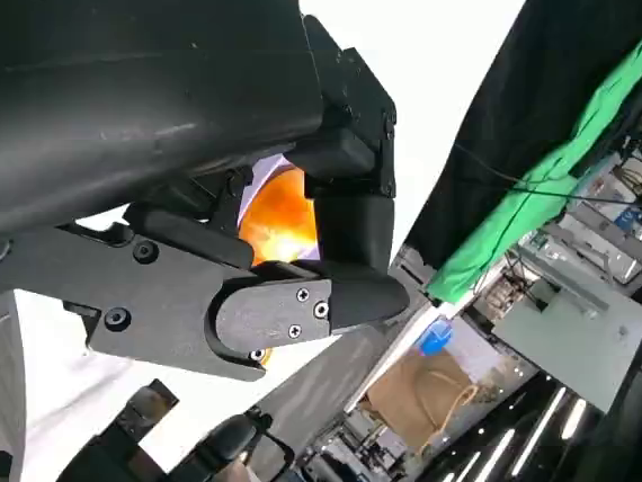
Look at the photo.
**Question:** Give me the depth of pixel 600,472.
**Answer:** Roughly 3.39 m

**Question:** How much more distant than pixel 472,167 is pixel 416,433?
**Answer:** Roughly 0.50 m

**Question:** Judging by depth only, is pixel 458,386 nearer to the viewer than pixel 115,413? Answer yes or no.
**Answer:** No

**Question:** Pixel 576,355 — depth?
**Answer:** Roughly 1.24 m

**Question:** Find the distance between pixel 472,167 and pixel 115,413.
**Answer:** Roughly 0.69 m

**Question:** Compute the depth of pixel 556,345 in camera coordinates.
**Answer:** Roughly 1.25 m

**Question:** dist pixel 416,433 to pixel 556,345?
**Answer:** Roughly 0.49 m

**Question:** Find the distance between pixel 600,472 and pixel 576,355.
**Answer:** Roughly 3.01 m

